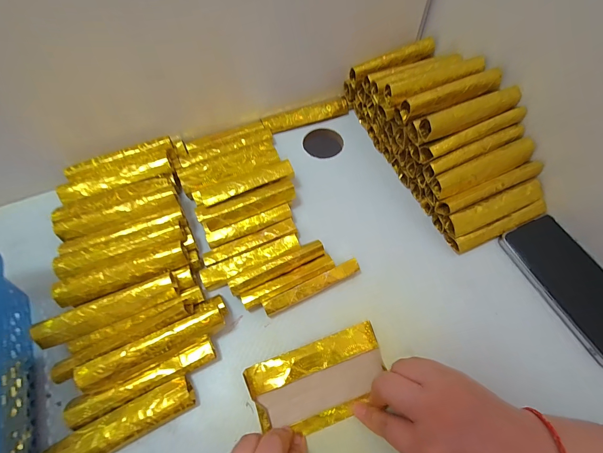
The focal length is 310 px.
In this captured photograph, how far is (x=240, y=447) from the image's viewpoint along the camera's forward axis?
0.235 meters

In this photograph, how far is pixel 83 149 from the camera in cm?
51.4

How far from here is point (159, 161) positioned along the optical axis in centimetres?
38.8

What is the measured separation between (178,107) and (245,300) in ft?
1.508

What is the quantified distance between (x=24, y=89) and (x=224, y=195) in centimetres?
35.2

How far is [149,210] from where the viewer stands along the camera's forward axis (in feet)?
1.171

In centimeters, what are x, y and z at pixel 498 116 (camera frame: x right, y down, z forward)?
(22.9, -12.7, 35.5)

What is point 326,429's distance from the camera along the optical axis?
0.284 metres

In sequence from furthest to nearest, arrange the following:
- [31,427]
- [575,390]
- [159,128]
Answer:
[159,128], [575,390], [31,427]

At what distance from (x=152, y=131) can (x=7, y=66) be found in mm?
205

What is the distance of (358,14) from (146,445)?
67.1cm

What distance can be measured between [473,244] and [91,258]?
429 millimetres

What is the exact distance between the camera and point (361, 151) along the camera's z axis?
443mm

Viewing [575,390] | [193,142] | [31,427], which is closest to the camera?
[31,427]

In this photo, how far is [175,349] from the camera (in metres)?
0.294

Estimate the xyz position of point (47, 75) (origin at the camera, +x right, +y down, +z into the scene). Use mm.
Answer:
(-377, -224, 454)

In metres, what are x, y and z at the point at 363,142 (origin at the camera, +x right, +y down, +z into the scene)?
(0.091, -0.123, 0.451)

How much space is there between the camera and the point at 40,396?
0.962 ft

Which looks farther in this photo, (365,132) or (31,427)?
(365,132)

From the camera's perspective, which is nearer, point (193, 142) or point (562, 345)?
point (562, 345)

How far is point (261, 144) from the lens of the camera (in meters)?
0.423

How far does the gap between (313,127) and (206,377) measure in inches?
14.14

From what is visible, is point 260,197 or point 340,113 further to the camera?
point 340,113
